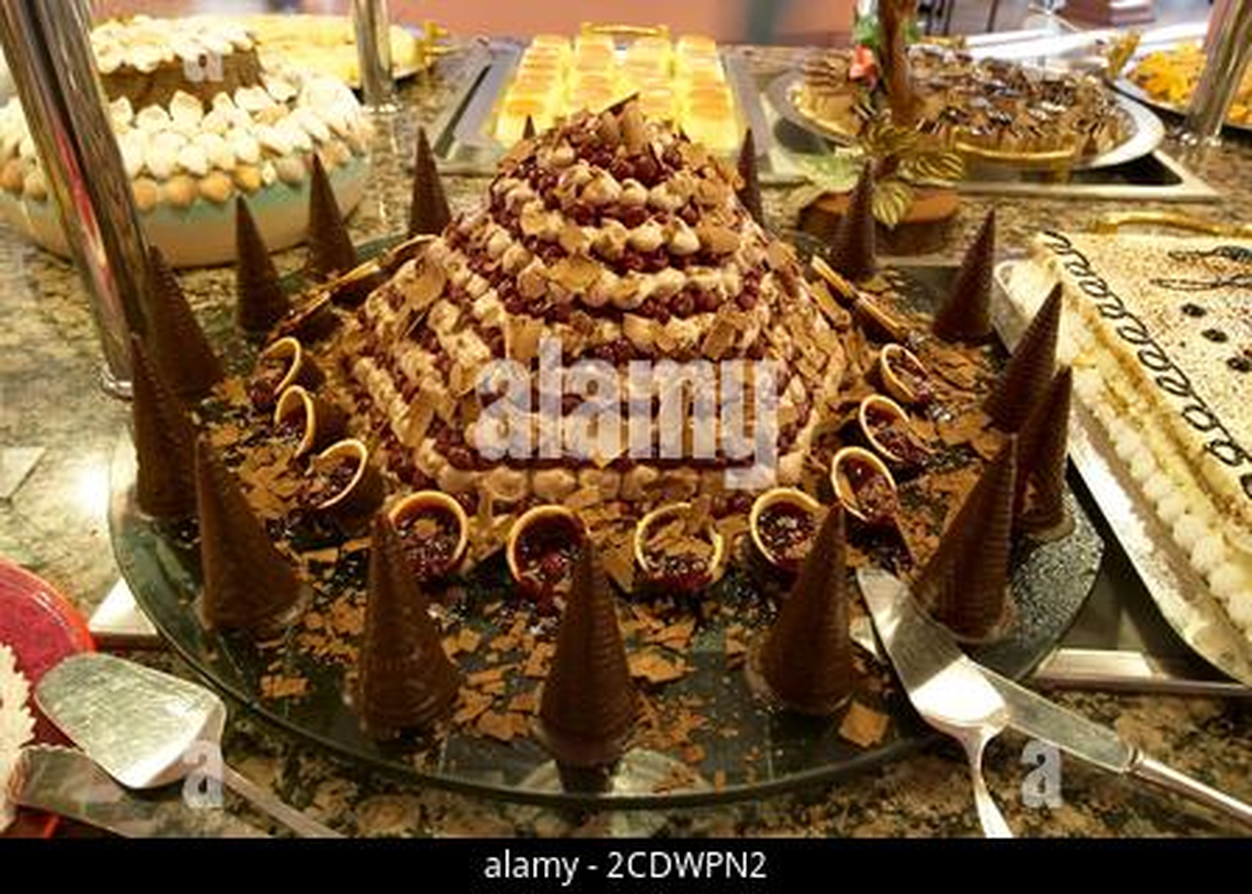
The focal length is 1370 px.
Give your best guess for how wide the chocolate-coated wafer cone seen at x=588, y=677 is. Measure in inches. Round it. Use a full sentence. A grasp on the chocolate-coated wafer cone seen at x=588, y=677 requires a jaw opening of about 2 in.
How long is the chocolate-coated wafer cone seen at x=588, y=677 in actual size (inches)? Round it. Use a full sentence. Tip to tip, the chocolate-coated wafer cone seen at x=588, y=677 measures about 5 in.
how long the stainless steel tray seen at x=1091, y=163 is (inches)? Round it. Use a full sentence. Based on the photo, the length of the stainless steel tray seen at x=1091, y=163 is estimated at 18 in.
